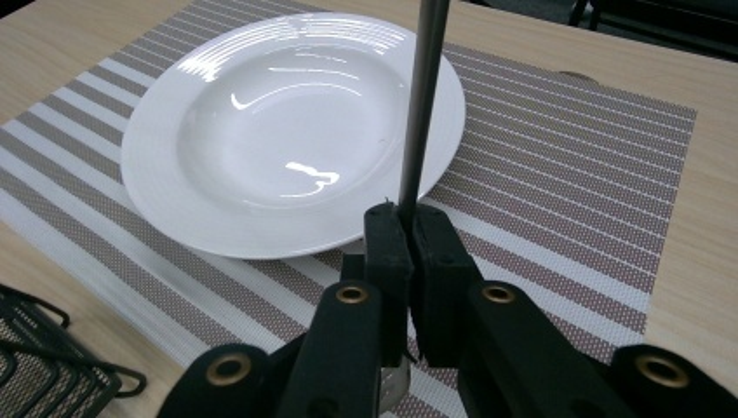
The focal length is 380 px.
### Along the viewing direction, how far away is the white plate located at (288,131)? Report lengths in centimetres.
Roughly 26.3 cm.

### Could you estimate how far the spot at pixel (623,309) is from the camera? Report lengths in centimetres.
Roughly 18.5 cm from the viewpoint.

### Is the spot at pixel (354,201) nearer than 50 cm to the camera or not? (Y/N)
Y

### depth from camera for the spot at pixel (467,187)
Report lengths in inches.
It's about 9.2 in away.

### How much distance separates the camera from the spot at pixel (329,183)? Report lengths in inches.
Approximately 9.2 in.

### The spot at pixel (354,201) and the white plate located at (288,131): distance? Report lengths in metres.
Somewhere around 0.093 m.

